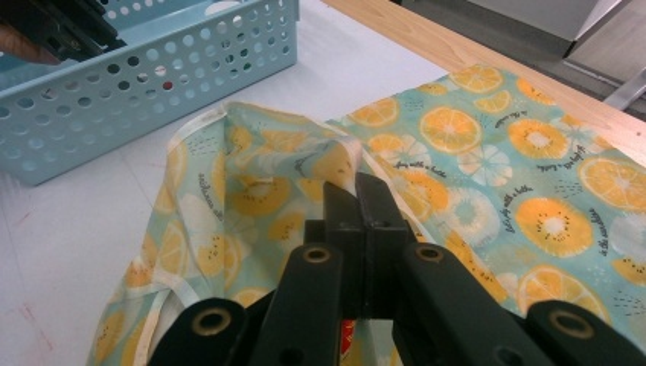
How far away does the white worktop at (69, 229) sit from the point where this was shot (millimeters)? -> Approximately 245 mm.
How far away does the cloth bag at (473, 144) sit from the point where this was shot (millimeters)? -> Approximately 275 mm.
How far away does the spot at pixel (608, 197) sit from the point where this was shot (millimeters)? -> Approximately 238 mm.
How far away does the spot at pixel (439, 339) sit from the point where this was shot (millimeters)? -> Approximately 54 mm.
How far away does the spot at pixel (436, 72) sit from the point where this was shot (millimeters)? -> Approximately 340 mm.
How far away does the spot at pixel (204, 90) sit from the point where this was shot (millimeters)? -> Approximately 304 mm.
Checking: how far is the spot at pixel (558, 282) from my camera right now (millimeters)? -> Approximately 208 mm.
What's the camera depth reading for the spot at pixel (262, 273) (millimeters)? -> Approximately 217 mm.
